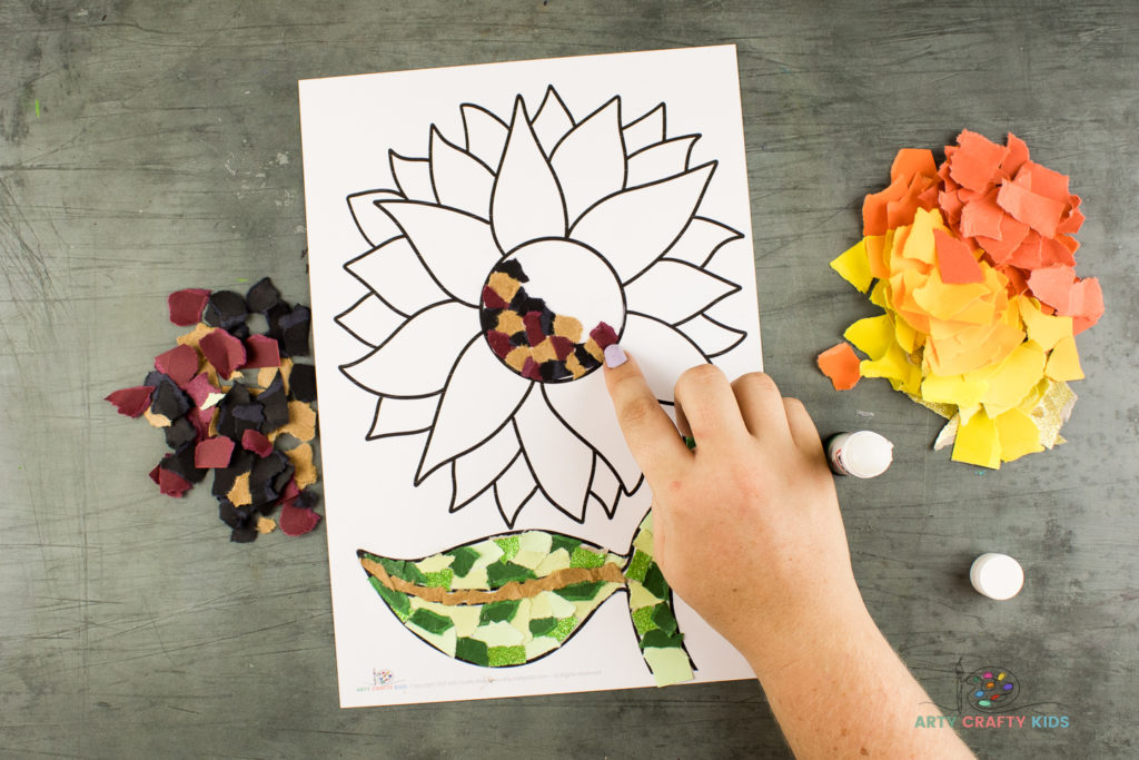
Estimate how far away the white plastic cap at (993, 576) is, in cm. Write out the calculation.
Endpoints: (969, 576), (1024, 576)
Actual span ≈ 2.6 cm
Apparent span = 1024 - 969 = 55 px
Focal length ≈ 980 px
Depth = focal length * actual span / apparent span = 980 * 2.6 / 55 = 46.3 cm
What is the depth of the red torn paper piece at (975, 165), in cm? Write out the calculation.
Endpoints: (976, 132), (976, 192)
Actual span ≈ 2.8 cm
Apparent span = 192 - 132 = 60 px
Depth = focal length * actual span / apparent span = 980 * 2.8 / 60 = 45.7 cm
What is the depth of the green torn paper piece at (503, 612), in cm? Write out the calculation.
Endpoints: (479, 624), (521, 601)
Actual span ≈ 2.3 cm
Apparent span = sqrt((521 - 479)^2 + (624 - 601)^2) = 48 px
Depth = focal length * actual span / apparent span = 980 * 2.3 / 48 = 47.0 cm
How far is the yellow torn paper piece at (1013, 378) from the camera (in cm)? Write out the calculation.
Endpoints: (1041, 349), (986, 412)
Actual span ≈ 4.0 cm
Apparent span = sqrt((1041 - 986)^2 + (412 - 349)^2) = 84 px
Depth = focal length * actual span / apparent span = 980 * 4.0 / 84 = 46.7 cm
